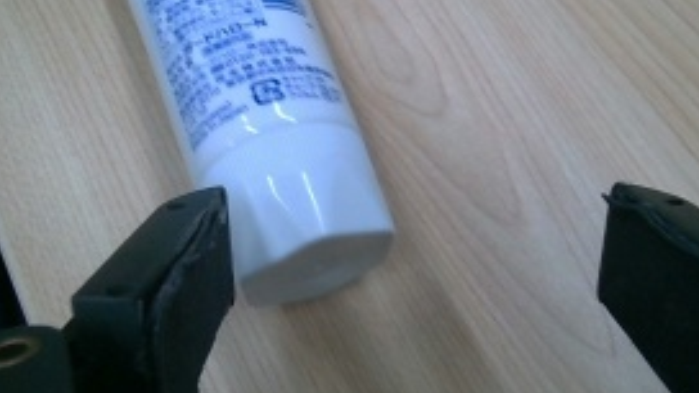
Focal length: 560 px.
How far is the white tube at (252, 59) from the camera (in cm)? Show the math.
Real span ≈ 3.8 cm
Endpoints: (165, 95), (317, 34)
Span in the image = √((317 − 165)² + (95 − 34)²) = 164 px
Depth = focal length × real span / span in the image = 560 × 3.8 / 164 = 13.0 cm
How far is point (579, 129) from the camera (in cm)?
16.0
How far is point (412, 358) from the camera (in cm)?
13.7
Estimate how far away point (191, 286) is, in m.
0.07
